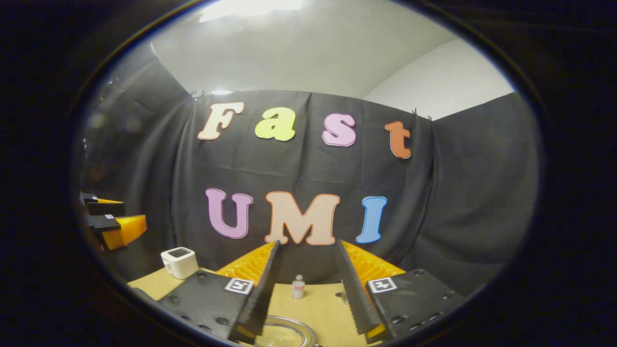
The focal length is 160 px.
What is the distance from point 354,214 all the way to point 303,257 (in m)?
0.383

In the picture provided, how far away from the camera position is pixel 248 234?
0.722 metres

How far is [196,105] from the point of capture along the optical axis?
2.742 ft

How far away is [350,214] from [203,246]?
35.23 inches

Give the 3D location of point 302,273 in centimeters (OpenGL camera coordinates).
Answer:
(-3.9, -63.2, -72.8)

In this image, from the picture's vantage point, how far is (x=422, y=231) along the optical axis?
30.03 inches

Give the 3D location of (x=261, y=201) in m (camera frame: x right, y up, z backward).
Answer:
(-0.246, -0.138, -0.750)

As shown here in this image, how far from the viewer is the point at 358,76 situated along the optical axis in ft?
6.757

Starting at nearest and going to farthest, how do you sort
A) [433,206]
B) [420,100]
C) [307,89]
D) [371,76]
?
[433,206] → [420,100] → [371,76] → [307,89]

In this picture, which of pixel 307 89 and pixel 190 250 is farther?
pixel 307 89

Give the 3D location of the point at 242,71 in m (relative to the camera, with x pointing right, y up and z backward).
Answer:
(-1.096, 1.985, -1.771)

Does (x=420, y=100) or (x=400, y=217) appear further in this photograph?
(x=420, y=100)

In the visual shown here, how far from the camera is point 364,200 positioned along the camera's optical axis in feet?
2.607

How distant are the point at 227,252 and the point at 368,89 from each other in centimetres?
338.7

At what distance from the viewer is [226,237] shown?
0.711 metres

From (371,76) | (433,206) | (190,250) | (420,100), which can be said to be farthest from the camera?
(371,76)

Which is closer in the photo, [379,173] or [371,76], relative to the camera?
[379,173]

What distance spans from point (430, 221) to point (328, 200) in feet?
2.362

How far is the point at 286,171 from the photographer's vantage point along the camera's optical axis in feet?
2.582

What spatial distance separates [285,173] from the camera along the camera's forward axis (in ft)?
2.576

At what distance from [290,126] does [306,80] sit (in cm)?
207.4

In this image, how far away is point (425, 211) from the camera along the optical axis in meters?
0.804

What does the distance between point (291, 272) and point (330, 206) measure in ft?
1.641
